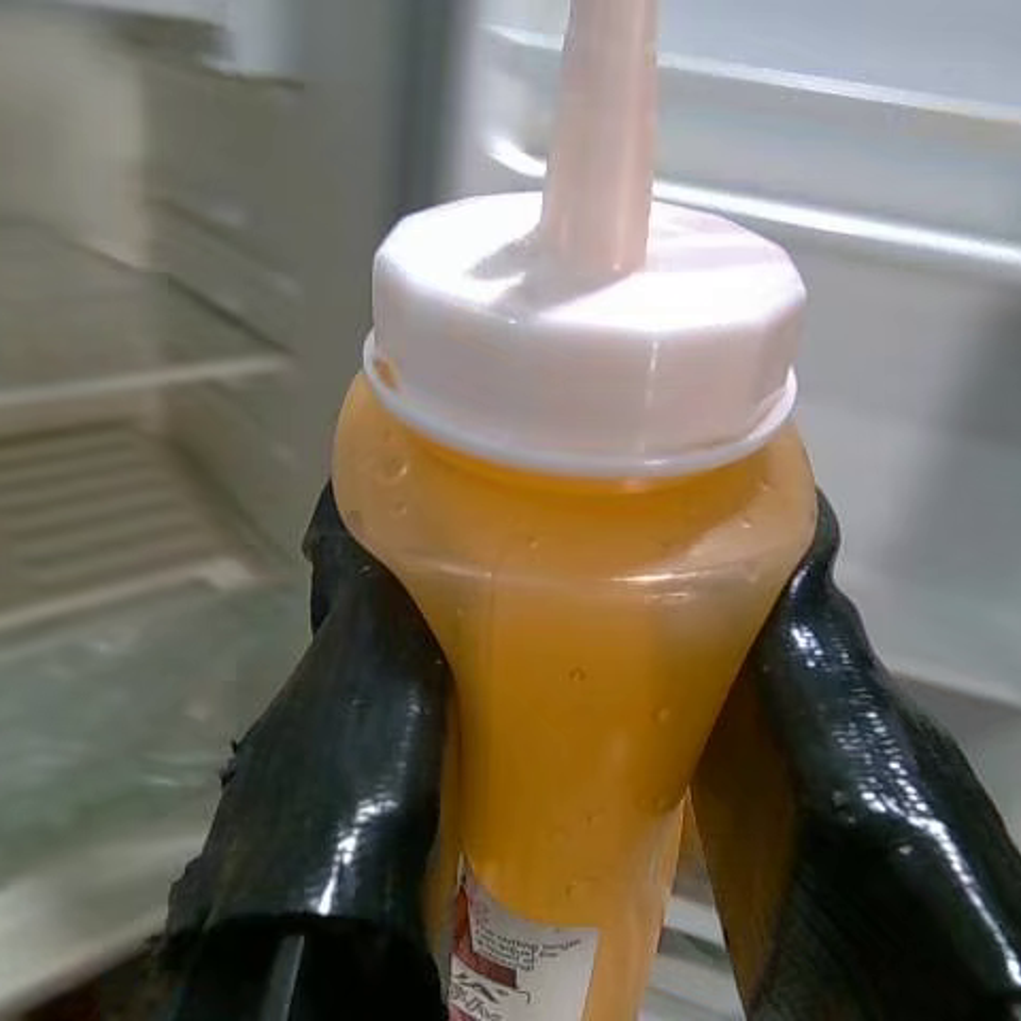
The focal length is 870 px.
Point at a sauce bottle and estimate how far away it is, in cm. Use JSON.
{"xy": [573, 466], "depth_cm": 5.9}
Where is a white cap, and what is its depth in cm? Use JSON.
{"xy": [590, 330], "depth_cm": 5.7}
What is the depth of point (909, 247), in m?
0.369
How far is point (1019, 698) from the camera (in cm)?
40.8
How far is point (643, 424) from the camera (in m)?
0.059
